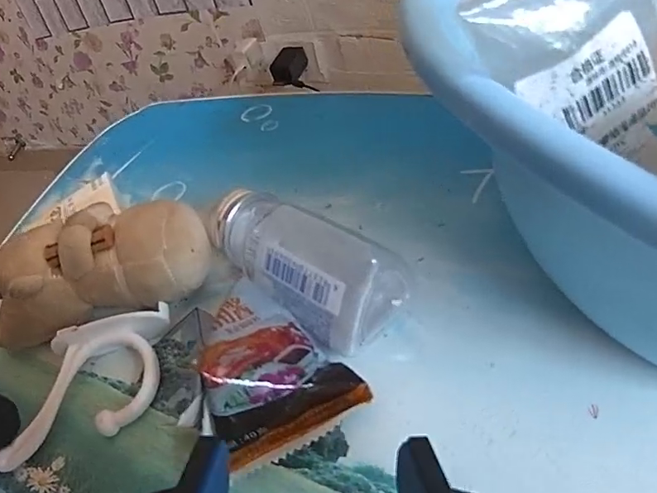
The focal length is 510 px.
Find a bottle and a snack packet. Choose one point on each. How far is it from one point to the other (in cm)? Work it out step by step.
Bottle: at (334, 279), depth ≈ 16.1 cm
Snack packet: at (275, 391), depth ≈ 15.0 cm
Difference in the image plane ≈ 3.9 cm
Depth difference = 16.1 − 15.0 = 1.1 cm
Straight-line distance = √(difference in the image plane² + depth difference²) = √(3.9² + 1.1²) = 4.1 cm
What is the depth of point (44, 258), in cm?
18.9
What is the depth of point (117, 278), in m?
0.19
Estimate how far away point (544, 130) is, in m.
0.08
